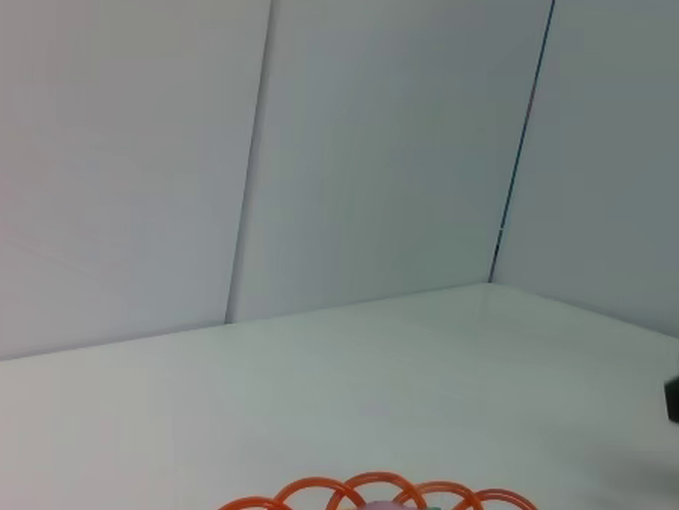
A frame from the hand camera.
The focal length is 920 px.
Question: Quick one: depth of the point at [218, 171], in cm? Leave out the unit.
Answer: 59.9

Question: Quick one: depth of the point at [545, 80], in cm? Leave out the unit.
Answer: 86.2

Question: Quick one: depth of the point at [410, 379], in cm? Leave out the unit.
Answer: 60.6

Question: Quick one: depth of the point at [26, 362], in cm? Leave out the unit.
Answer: 53.0

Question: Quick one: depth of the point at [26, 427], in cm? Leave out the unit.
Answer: 45.0

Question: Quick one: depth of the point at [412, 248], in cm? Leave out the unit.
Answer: 79.4

